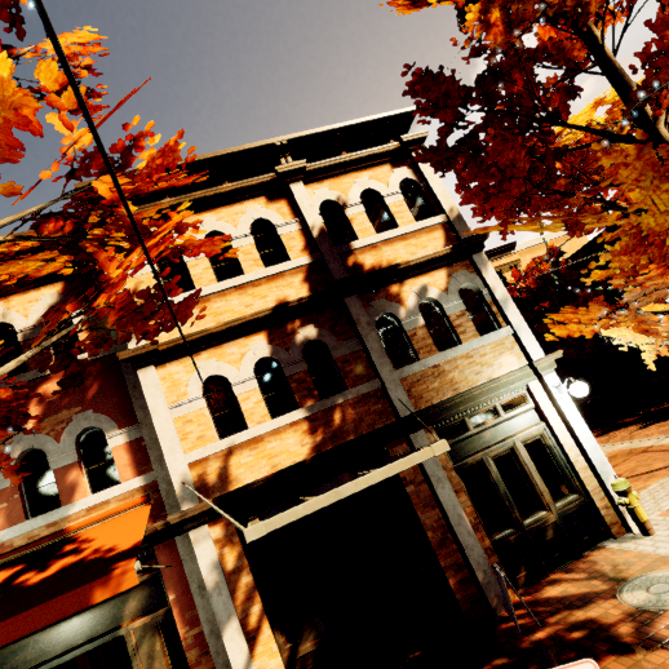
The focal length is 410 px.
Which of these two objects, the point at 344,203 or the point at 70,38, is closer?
the point at 70,38

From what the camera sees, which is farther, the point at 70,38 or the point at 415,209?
the point at 415,209

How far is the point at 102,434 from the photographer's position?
7.12 metres

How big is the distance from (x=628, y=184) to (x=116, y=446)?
27.3 ft

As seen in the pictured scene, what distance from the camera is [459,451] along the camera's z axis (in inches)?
306

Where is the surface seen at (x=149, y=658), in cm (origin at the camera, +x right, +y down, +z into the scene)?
(-295, 514, 603)

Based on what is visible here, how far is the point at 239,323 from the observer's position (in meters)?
7.57

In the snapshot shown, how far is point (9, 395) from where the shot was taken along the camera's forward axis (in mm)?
4378

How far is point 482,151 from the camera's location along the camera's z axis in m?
7.20

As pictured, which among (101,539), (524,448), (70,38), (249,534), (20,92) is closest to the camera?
(20,92)

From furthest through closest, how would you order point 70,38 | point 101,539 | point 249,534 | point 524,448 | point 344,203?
point 344,203
point 524,448
point 70,38
point 101,539
point 249,534

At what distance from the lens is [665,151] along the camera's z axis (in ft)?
16.0

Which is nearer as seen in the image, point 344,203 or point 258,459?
point 258,459

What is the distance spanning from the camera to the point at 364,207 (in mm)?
9410

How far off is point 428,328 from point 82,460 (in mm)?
6970

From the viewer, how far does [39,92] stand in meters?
6.07

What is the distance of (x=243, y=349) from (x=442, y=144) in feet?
15.1

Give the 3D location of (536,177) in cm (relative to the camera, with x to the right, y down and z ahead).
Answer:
(261, -202, 576)

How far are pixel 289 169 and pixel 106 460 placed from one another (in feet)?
22.0

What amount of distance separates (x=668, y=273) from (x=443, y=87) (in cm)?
335

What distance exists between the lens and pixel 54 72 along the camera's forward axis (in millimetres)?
2014

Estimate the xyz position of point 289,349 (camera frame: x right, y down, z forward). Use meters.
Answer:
(-0.87, 0.31, 7.74)

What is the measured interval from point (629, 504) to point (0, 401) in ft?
31.1
